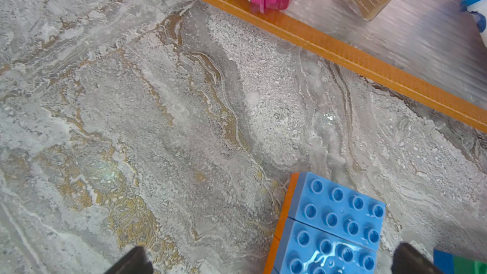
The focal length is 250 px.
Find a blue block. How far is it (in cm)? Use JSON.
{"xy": [340, 212], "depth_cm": 17.5}
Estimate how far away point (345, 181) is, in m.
0.22
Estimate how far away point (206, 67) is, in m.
0.22
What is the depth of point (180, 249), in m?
0.18
